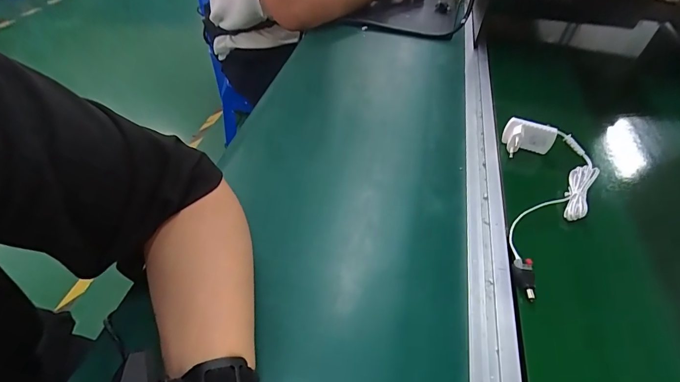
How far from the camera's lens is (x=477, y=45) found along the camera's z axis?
688 mm

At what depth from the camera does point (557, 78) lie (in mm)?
824

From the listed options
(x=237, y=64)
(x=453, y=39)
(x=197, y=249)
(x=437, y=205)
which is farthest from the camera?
(x=237, y=64)

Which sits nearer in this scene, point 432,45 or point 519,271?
point 519,271

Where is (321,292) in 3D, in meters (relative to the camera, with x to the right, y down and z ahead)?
(-0.017, 0.093, 0.342)

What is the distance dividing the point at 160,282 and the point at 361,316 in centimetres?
16.7

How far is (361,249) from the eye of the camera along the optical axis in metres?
0.382

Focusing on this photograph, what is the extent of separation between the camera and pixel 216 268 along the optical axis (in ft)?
0.943

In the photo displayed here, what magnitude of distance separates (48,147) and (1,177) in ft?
0.093

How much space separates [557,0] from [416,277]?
64.7cm

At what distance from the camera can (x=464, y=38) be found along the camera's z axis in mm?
700

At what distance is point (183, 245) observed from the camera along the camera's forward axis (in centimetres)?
29.6

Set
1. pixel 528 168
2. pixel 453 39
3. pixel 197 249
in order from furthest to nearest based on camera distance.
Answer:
pixel 453 39, pixel 528 168, pixel 197 249

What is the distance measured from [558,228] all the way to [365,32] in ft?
1.759

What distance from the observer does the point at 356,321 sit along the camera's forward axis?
32.5 centimetres

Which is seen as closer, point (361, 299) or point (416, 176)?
point (361, 299)

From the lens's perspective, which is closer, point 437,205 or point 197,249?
point 197,249

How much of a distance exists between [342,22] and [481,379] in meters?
0.691

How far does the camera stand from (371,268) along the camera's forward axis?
1.189ft

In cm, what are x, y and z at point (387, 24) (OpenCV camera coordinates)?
(9.8, -34.1, 76.5)

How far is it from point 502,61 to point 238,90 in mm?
740

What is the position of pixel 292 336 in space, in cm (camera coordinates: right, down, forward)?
(-4.0, 12.4, 31.6)

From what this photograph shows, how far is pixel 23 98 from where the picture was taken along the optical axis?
0.208 metres
